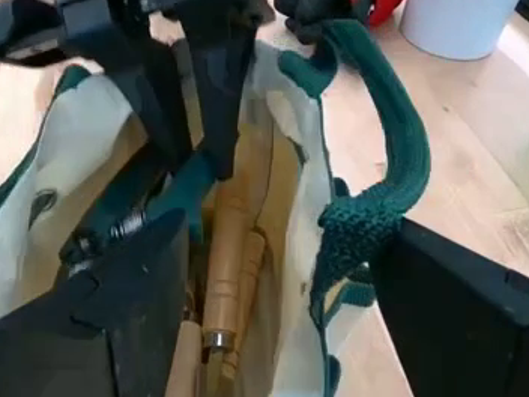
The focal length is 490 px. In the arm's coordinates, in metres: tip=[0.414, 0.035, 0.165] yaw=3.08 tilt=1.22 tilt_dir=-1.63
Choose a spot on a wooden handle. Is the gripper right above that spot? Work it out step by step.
Wooden handle: pixel (250, 277)
Going straight down, the gripper lands at: (275, 228)
Error right in the image ≈ -0.004 m
Error up in the image ≈ 0.012 m (measured in the arm's xy plane; from this camera angle, the point appears below the landing spot)
Image right, in the arm's axes = (cos(yaw), sin(yaw)) = (cos(3.08), sin(3.08)) = (-0.998, 0.062)
Image up, in the arm's axes = (-sin(yaw), cos(yaw)) = (-0.062, -0.998)
Move = error right * image right + error up * image up = -0.004 * (-0.998, 0.062) + 0.012 * (-0.062, -0.998) = (0.003, -0.012) m
Goal = tip + move = (0.414, 0.035) + (0.003, -0.012) = (0.417, 0.023) m
Length of the move = sqrt(0.003^2 + (-0.012)^2) = 0.012 m
Lined up (within 0.02 m)? 0.012 < 0.02, so yes
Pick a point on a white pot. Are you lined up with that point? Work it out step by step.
White pot: pixel (457, 12)
Going straight down, the gripper lands at: (275, 228)
Error right in the image ≈ 0.194 m
Error up in the image ≈ 0.334 m
Image right, in the arm's axes = (cos(yaw), sin(yaw)) = (cos(3.08), sin(3.08)) = (-0.998, 0.062)
Image up, in the arm's axes = (-sin(yaw), cos(yaw)) = (-0.062, -0.998)
Move = error right * image right + error up * image up = 0.194 * (-0.998, 0.062) + 0.334 * (-0.062, -0.998) = (-0.214, -0.321) m
Goal = tip + move = (0.414, 0.035) + (-0.214, -0.321) = (0.200, -0.286) m
Length of the move = sqrt((-0.214)^2 + (-0.321)^2) = 0.386 m
Lined up (within 0.02 m)? 0.386 >= 0.02, so no
